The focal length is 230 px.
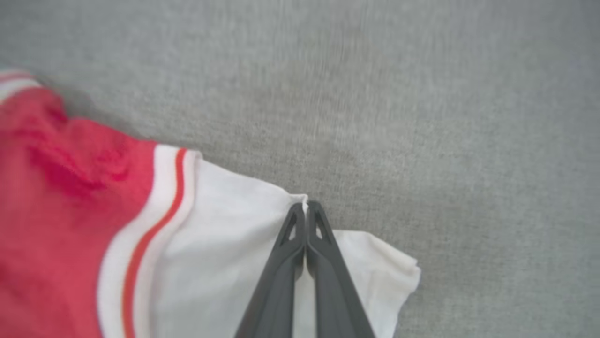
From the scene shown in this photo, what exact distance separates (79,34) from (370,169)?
5.98 inches

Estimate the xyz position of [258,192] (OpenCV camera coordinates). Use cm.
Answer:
(-1.6, 1.0, 9.5)

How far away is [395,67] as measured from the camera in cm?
11.8

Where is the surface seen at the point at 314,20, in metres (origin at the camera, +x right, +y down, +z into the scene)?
(0.008, -0.075, 0.117)

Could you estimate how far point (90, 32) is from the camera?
0.345 feet

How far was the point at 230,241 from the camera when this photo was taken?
90mm

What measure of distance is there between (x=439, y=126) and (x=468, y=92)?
27 millimetres

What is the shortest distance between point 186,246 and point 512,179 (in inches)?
6.31

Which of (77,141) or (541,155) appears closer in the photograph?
(77,141)

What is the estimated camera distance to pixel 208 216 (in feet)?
0.295

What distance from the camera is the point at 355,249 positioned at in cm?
9.8

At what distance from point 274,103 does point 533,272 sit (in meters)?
0.159

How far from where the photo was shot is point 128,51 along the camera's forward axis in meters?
0.105

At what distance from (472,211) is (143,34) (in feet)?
0.595

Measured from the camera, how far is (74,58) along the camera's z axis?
10.3cm

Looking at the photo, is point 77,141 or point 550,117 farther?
point 550,117

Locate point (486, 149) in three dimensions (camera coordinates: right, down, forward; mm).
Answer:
(98, -9, 118)

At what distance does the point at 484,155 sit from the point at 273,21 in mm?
127

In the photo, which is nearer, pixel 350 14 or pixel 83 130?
pixel 83 130

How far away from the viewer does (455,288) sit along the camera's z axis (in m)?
0.109

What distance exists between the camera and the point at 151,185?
3.43 inches
